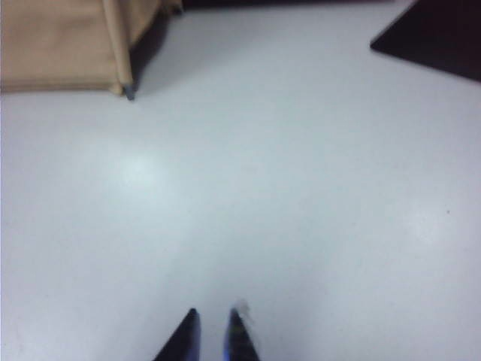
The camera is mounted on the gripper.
| remaining fingertip advance to the calendar at (x=53, y=45) | 8.2 inches |
| left or right from the jaws to the calendar at (x=53, y=45) | left |
| Cam view up-or-down from the tool axis for the calendar at (x=53, y=45) | up |
